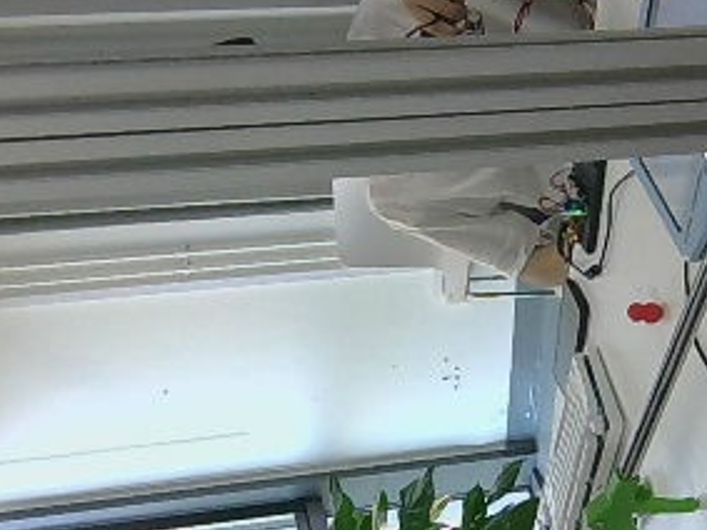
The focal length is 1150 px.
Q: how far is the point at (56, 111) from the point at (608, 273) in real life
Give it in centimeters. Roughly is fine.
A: I'd say 88 centimeters.
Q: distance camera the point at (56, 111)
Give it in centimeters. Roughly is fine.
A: The point at (56, 111) sits about 55 centimeters away.
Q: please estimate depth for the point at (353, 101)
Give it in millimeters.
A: Roughly 567 millimeters.
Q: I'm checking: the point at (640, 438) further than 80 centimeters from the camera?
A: Yes
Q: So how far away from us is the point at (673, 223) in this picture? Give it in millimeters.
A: I'd say 1048 millimeters.
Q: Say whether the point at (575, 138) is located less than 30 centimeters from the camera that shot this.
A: No
